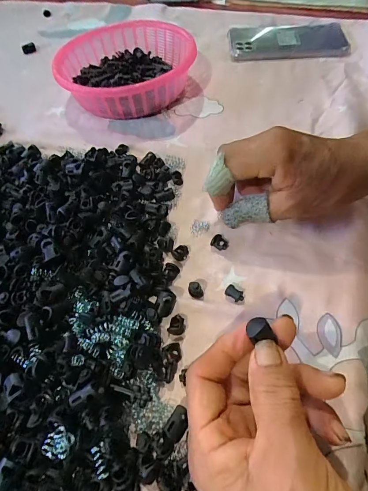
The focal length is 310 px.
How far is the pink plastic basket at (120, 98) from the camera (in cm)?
40.8
